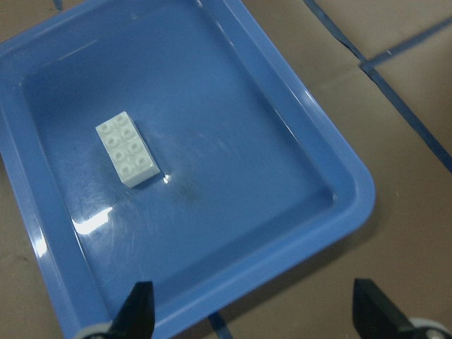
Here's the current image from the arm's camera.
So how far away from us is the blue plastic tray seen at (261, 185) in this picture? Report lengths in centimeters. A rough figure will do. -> 29 centimeters
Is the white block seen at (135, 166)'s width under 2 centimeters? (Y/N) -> N
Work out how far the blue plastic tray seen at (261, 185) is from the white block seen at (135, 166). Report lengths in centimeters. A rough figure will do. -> 11 centimeters
